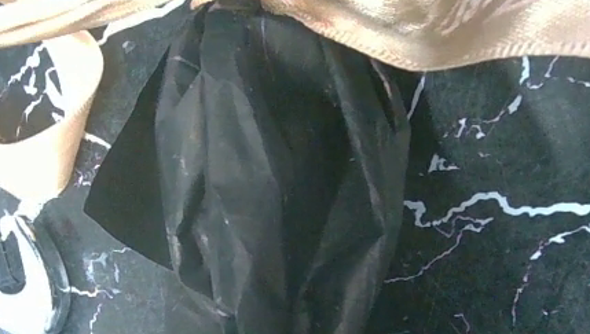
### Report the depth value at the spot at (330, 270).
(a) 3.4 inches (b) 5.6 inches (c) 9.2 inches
a

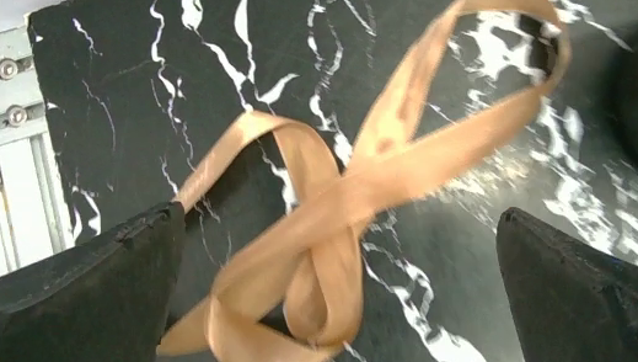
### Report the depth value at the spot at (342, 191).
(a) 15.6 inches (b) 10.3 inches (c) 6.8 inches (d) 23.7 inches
b

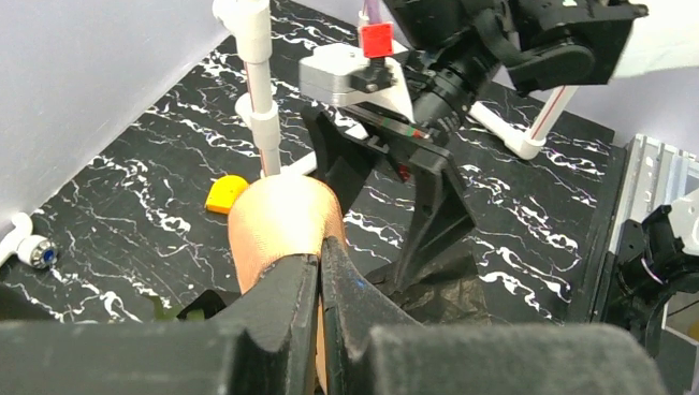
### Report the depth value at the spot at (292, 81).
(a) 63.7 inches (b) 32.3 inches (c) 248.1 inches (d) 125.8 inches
b

